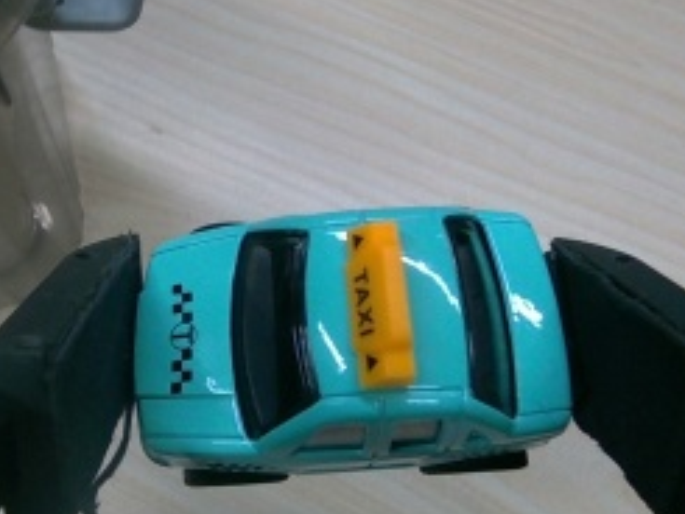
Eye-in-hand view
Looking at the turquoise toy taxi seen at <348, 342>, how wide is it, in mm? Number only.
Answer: 33
